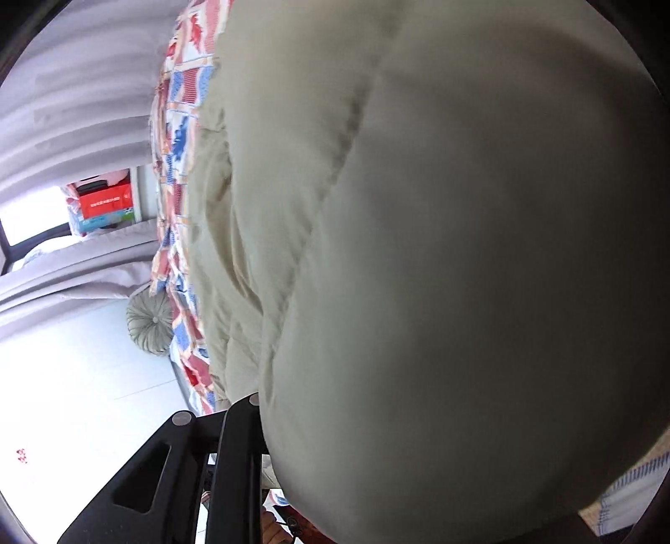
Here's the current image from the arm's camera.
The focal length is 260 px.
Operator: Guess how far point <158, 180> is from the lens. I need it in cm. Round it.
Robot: It's roughly 70 cm from the lens.
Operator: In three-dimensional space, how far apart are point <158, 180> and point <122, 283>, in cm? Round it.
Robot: Best guess: 67 cm.
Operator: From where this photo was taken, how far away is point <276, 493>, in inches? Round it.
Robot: Roughly 12 in from the viewpoint.
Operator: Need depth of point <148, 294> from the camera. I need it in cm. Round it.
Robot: Depth: 107 cm.
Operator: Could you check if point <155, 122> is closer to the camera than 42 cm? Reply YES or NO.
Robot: NO.
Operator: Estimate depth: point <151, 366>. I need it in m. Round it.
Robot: Approximately 1.04 m.
